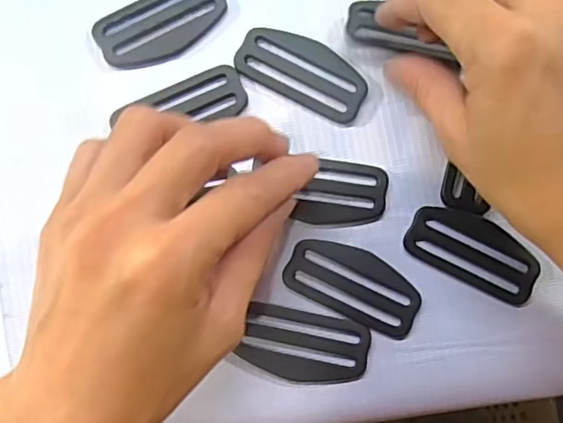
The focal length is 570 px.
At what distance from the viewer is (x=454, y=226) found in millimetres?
248

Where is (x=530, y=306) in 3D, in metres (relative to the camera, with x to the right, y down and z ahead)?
(0.109, 0.042, 0.243)

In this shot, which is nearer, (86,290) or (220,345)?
(86,290)

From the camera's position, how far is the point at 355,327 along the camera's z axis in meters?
0.24

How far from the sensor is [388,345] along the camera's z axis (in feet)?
0.79

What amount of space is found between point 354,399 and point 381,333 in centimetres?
3.0

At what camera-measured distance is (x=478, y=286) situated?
0.24 m

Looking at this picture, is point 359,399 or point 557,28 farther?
point 359,399

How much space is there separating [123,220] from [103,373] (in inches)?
1.85

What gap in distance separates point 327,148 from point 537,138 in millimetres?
97

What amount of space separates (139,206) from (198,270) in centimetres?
2.7

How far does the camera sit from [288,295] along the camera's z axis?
24.3cm

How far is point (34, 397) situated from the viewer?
0.18 metres

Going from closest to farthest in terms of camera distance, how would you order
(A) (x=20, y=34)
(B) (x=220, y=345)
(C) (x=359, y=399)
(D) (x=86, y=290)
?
(D) (x=86, y=290) < (B) (x=220, y=345) < (C) (x=359, y=399) < (A) (x=20, y=34)

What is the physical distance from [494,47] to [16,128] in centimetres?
19.6

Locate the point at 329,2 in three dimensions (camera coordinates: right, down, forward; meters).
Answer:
(0.022, -0.095, 0.265)

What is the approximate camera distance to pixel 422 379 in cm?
23.8

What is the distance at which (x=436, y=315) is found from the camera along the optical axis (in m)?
0.24

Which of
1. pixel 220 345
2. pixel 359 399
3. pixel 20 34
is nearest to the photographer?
pixel 220 345

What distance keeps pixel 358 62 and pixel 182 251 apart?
5.41 inches

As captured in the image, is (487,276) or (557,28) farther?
(487,276)

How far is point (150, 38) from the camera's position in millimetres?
259

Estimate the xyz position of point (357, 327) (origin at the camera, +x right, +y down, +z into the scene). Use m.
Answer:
(0.033, 0.050, 0.240)
